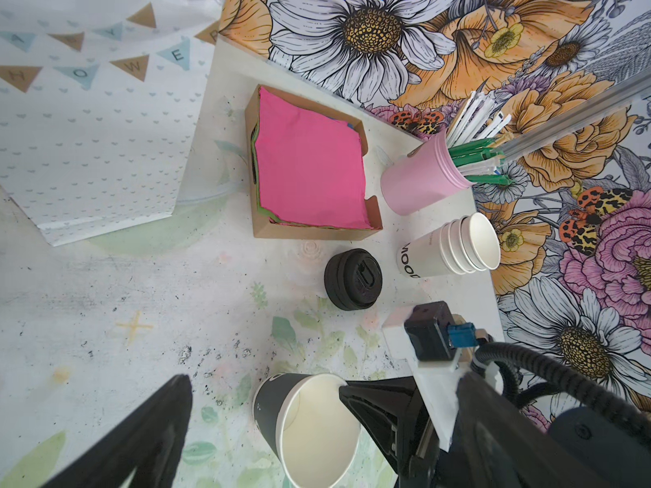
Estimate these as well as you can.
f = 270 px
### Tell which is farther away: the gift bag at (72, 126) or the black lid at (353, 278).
The black lid

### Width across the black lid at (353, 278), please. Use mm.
96 mm

